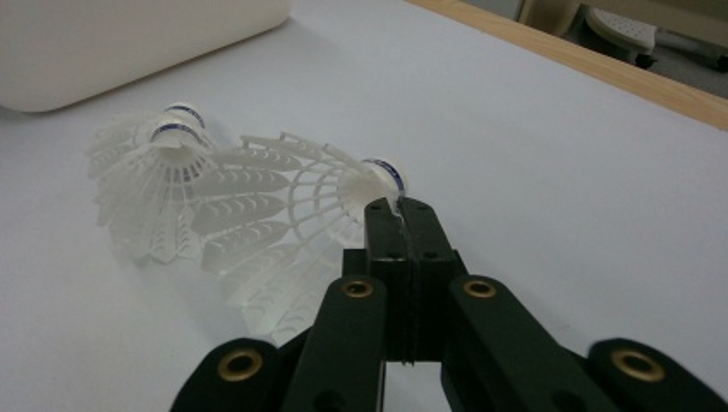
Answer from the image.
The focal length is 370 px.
Looking at this photo, would you say the point at (266, 76) is nearer to the camera than the held shuttlecock @ (284, 215)? Write 1 for yes and 0 for no.
0

camera to the point at (52, 19) distance pls
Measure in millimeters.
220 millimetres.

Let me know the depth of the point at (560, 184). Measure in millimeters.
226 millimetres.

In this image, is the point at (318, 356) over 30 millimetres away from the camera? Write 1 for yes and 0 for no.
1

closer to camera: the point at (632, 220) or the point at (565, 325)?
The point at (565, 325).

How far would I have to move to get from the point at (632, 220) to the held shuttlecock @ (284, 215) in a straight line, in millimeters?
192 millimetres.

